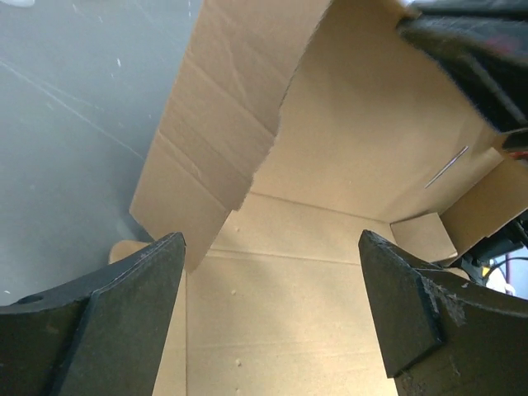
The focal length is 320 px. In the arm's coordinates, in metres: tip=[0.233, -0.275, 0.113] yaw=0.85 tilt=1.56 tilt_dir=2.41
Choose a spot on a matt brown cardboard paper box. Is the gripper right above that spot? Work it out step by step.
Matt brown cardboard paper box: pixel (277, 319)
Spot straight below the gripper: (198, 305)
Gap right in the picture ≈ 0.064 m
Gap up in the picture ≈ 0.003 m
Picture right, in the arm's axes = (cos(yaw), sin(yaw)) = (cos(0.85), sin(0.85)) = (0.660, 0.751)
Picture up, in the arm's axes = (-sin(yaw), cos(yaw)) = (-0.751, 0.660)
Move = gap right × picture right + gap up × picture up = 0.064 × (0.660, 0.751) + 0.003 × (-0.751, 0.660) = (0.040, 0.050) m
New position = tip + move = (0.233, -0.275) + (0.040, 0.050) = (0.273, -0.225) m
Length of the move = √(0.040² + 0.050²) = 0.064 m
Lined up (within 0.02 m)? 0.064 ≥ 0.02, so no
